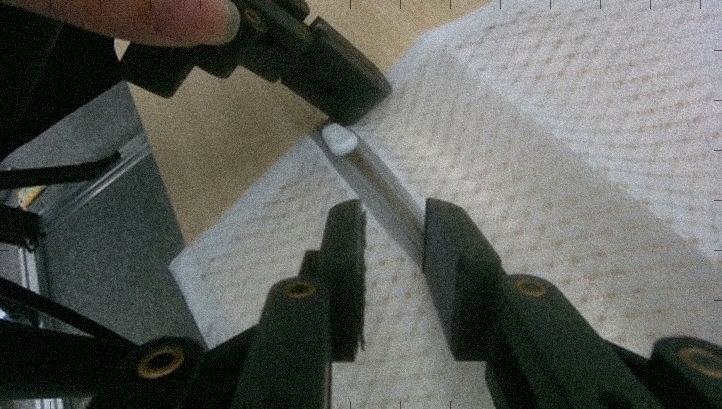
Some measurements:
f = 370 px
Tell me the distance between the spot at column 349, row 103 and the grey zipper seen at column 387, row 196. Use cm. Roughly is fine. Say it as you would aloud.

four centimetres

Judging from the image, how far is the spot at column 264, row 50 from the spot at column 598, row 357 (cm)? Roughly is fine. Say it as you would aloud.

eleven centimetres

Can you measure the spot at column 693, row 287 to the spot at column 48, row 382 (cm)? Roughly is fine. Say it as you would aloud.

thirty-seven centimetres

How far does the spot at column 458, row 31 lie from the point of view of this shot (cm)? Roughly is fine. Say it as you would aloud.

fifteen centimetres

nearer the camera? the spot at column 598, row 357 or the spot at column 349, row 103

the spot at column 598, row 357

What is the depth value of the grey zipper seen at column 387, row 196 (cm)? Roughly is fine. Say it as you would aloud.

fourteen centimetres

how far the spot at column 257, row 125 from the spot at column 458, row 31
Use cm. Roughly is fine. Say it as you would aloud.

ten centimetres

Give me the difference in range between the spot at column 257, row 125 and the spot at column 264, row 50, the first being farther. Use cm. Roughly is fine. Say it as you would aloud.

seven centimetres

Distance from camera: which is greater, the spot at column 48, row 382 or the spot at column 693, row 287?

the spot at column 48, row 382

